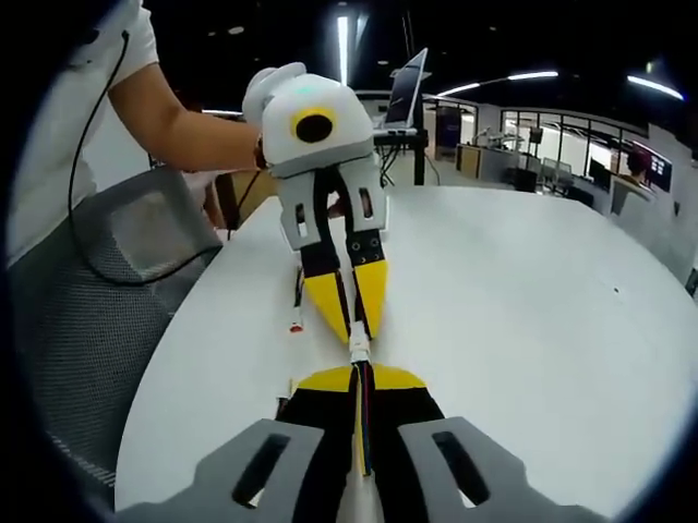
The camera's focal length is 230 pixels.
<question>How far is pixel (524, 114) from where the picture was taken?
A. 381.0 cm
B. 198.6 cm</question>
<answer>A.</answer>
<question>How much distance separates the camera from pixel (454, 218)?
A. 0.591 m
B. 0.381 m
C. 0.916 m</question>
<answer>B.</answer>
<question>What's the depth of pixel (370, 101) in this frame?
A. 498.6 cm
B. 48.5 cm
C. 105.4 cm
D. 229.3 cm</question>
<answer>A.</answer>
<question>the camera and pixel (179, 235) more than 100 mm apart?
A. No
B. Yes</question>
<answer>B.</answer>
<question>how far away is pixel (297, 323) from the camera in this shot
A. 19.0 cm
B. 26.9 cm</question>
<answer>A.</answer>
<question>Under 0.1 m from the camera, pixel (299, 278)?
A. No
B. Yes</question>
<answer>A.</answer>
